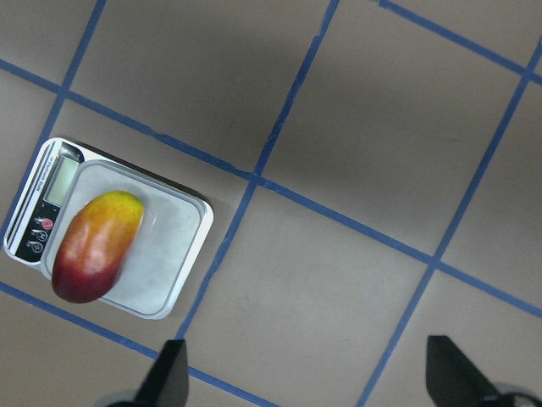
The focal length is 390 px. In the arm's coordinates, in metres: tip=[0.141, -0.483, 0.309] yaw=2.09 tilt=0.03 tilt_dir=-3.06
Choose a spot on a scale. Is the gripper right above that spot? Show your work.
Scale: pixel (72, 173)
Where the gripper would land: (280, 233)
Gap right in the image ≈ -0.231 m
Gap up in the image ≈ 0.075 m
Image right, in the arm's axes = (cos(yaw), sin(yaw)) = (cos(2.09), sin(2.09)) = (-0.496, 0.868)
Image up, in the arm's axes = (-sin(yaw), cos(yaw)) = (-0.868, -0.496)
Move = gap right · image right + gap up · image up = -0.231 · (-0.496, 0.868) + 0.075 · (-0.868, -0.496) = (0.049, -0.238) m
Goal = tip + move = (0.141, -0.483) + (0.049, -0.238) = (0.190, -0.721) m
Distance to move = √(0.049² + (-0.238)²) = 0.243 m
Lined up (within 0.02 m)? 0.243 ≥ 0.02, so no
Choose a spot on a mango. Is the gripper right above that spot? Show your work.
Mango: pixel (100, 235)
Where the gripper would land: (280, 233)
Gap right in the image ≈ -0.183 m
Gap up in the image ≈ 0.012 m
Image right, in the arm's axes = (cos(yaw), sin(yaw)) = (cos(2.09), sin(2.09)) = (-0.496, 0.868)
Image up, in the arm's axes = (-sin(yaw), cos(yaw)) = (-0.868, -0.496)
Move = gap right · image right + gap up · image up = -0.183 · (-0.496, 0.868) + 0.012 · (-0.868, -0.496) = (0.080, -0.165) m
Goal = tip + move = (0.141, -0.483) + (0.080, -0.165) = (0.221, -0.648) m
Distance to move = √(0.080² + (-0.165)²) = 0.183 m
Lined up (within 0.02 m)? 0.183 ≥ 0.02, so no
